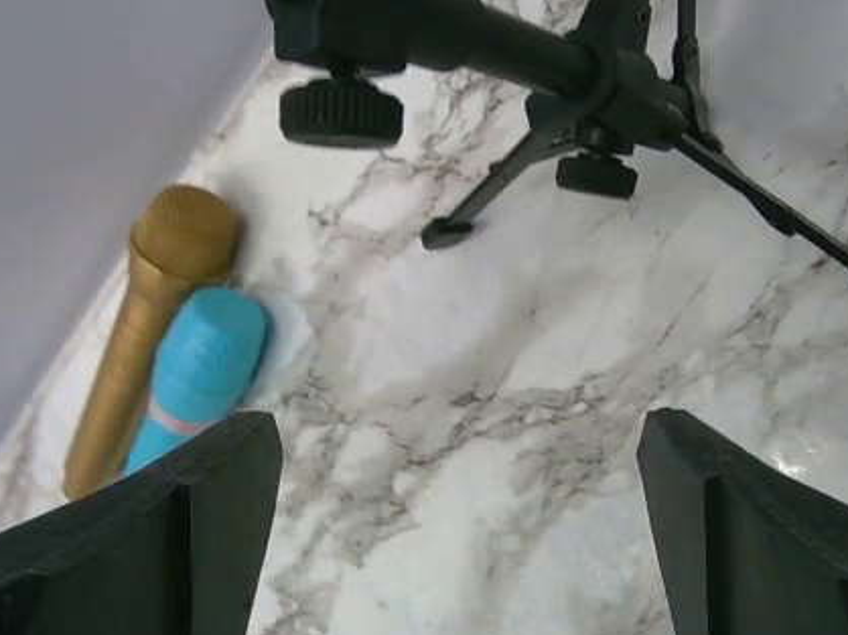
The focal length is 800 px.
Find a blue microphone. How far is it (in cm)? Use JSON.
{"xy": [209, 358], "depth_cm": 37.0}
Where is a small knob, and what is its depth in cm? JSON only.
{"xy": [349, 114], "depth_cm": 13.8}
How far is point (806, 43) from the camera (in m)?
0.23
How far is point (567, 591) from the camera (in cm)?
29.4
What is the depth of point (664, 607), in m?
0.27
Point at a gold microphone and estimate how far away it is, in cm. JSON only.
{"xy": [187, 232], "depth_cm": 37.6}
